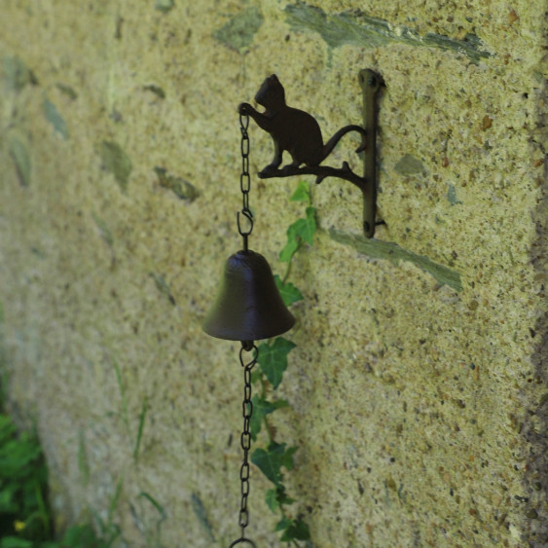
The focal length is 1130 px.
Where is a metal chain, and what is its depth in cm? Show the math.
Position in the image: (245, 438)
Opposite edges: (239, 543), (249, 341)
Size in the image = √((249 - 239)² + (543 - 341)²) = 202 px
Physical size ≈ 22.1 cm
Distance = focal length · physical size / size in the image = 1130 · 22.1 / 202 = 123.6 cm
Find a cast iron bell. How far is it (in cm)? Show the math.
Position in the image: (247, 302)
Opposite edges: (246, 340), (249, 250)
Size in the image = √((249 - 246)² + (340 - 250)²) = 90 px
Physical size ≈ 8.2 cm
Distance = focal length · physical size / size in the image = 1130 · 8.2 / 90 = 103.0 cm
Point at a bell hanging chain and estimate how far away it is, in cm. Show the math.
Position in the image: (244, 180)
Opposite edges: (244, 115), (245, 250)
Size in the image = √((245 - 244)² + (250 - 115)²) = 135 px
Physical size ≈ 13.9 cm
Distance = focal length · physical size / size in the image = 1130 · 13.9 / 135 = 116.3 cm
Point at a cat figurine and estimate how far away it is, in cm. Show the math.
Position in the image: (292, 128)
Opposite edges: (255, 99), (361, 151)
Size in the image = √((361 - 255)² + (151 - 99)²) = 118 px
Physical size ≈ 10.0 cm
Distance = focal length · physical size / size in the image = 1130 · 10.0 / 118 = 95.8 cm
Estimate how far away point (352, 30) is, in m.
0.988
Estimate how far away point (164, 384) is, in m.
1.447
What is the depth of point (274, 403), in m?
1.164
